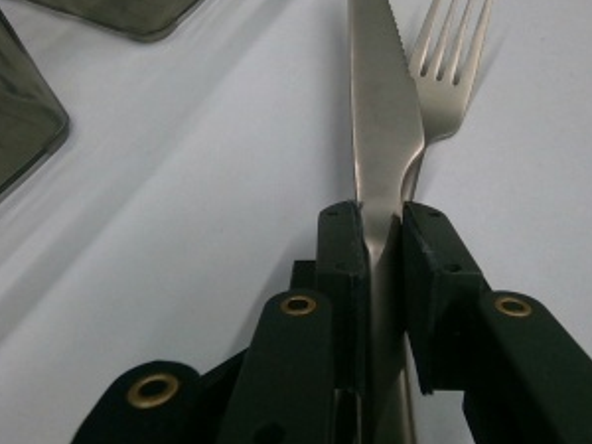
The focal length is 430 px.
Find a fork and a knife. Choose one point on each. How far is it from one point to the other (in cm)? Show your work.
Fork: pixel (444, 77), depth ~ 15.1 cm
Knife: pixel (389, 139), depth ~ 10.1 cm
Gap across the image ~ 3.9 cm
Depth gap = 15.1 - 10.1 = 5.0 cm
Total distance = sqrt(gap across the image**2 + depth gap**2) = sqrt(3.9**2 + 5.0**2) = 6.3 cm
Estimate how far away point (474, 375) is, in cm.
6.9
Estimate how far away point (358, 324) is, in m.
0.07
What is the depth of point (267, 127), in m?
0.14
